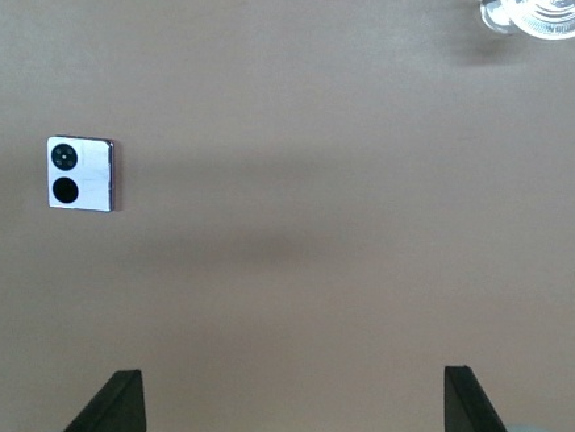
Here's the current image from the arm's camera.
sensor-to-spot at (x=371, y=399) distance:
65.2 cm
depth of the spot at (x=200, y=153):
60.2 cm
sensor-to-spot at (x=450, y=402) distance:
13.9 cm
distance from camera to the spot at (x=133, y=142):
61.0 cm
est. distance the spot at (x=200, y=153) to the spot at (x=450, y=402):
50.1 cm
